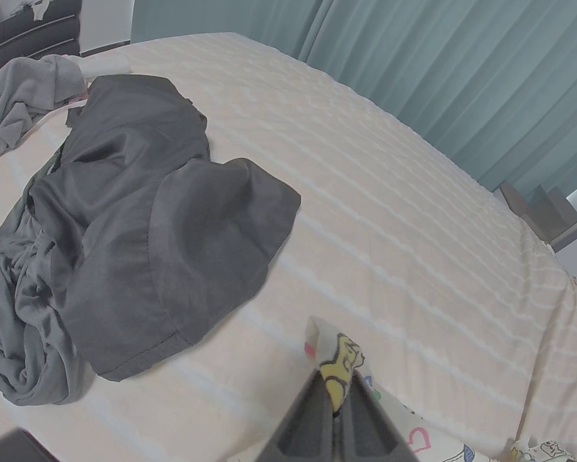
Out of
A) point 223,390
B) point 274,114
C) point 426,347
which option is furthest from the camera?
point 274,114

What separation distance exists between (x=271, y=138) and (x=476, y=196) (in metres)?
0.752

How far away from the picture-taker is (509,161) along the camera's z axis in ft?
2.896

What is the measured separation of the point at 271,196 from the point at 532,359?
610 mm

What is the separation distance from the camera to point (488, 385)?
22.4cm

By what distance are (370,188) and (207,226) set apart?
0.334 m

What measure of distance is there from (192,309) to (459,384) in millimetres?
346

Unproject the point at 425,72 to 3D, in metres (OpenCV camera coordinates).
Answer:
(0.632, -0.805, 0.878)

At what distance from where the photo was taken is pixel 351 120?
621 mm

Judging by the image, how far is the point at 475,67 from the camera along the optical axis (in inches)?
28.70

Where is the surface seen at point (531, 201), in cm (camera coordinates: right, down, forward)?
(145.5, -21.9, 91.3)

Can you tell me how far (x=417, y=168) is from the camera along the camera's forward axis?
1.922ft

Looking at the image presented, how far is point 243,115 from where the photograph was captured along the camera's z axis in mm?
447

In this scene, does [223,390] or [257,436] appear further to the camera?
[223,390]

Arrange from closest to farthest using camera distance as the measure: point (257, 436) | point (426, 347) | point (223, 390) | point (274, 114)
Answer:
point (257, 436) < point (223, 390) < point (426, 347) < point (274, 114)

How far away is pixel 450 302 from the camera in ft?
1.015

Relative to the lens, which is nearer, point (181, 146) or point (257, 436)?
point (257, 436)

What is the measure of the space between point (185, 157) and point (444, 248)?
0.459 meters

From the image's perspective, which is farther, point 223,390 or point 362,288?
point 362,288

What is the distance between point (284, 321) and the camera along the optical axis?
9.03 inches

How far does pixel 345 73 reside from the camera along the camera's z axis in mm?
1073

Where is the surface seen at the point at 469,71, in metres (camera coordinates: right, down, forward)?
(0.818, -0.802, 0.756)

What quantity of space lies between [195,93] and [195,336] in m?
0.487
